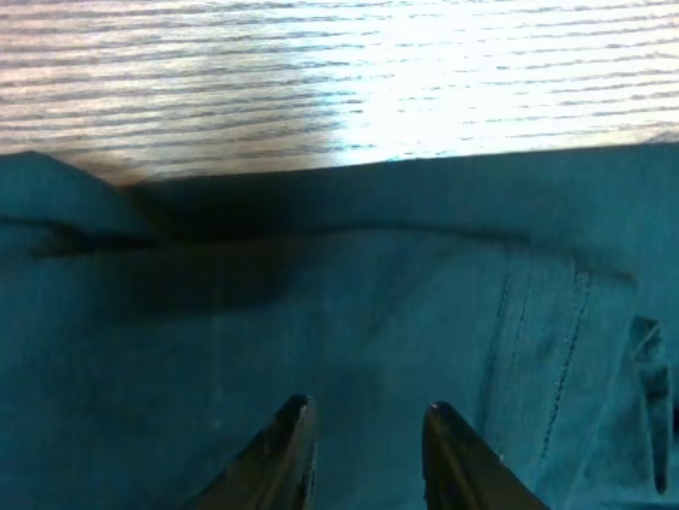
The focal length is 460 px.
The dark cloth @ 389,288 lies roughly 2.7 in from the fingertips.
